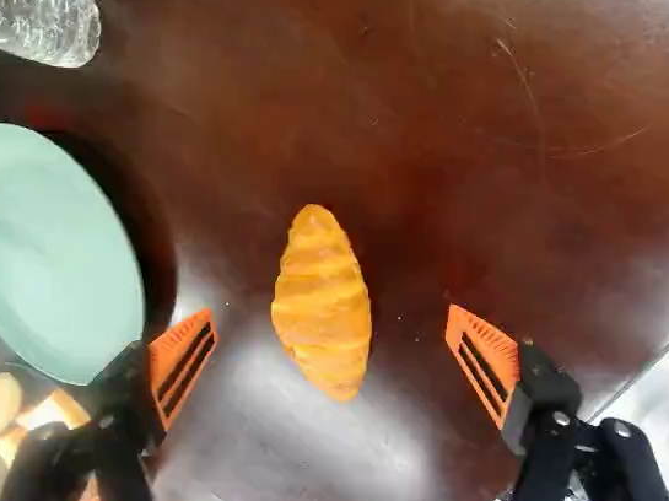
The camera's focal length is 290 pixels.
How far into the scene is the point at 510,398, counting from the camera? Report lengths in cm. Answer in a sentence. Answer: The distance between the camera and the point at 510,398 comes out to 11.7 cm.
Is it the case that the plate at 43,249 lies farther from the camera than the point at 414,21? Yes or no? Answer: Yes.
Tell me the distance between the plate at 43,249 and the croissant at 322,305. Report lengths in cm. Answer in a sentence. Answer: As the crow flies, the plate at 43,249 to the croissant at 322,305 is 28.6 cm.
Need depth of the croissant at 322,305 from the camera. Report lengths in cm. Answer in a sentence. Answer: In this image, the depth of the croissant at 322,305 is roughly 17.4 cm.
